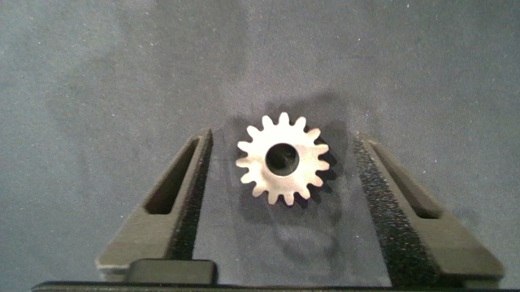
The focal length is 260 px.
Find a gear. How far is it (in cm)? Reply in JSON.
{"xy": [282, 162], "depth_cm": 13.8}
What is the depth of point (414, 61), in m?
0.135
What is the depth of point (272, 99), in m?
0.139
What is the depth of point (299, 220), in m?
0.145
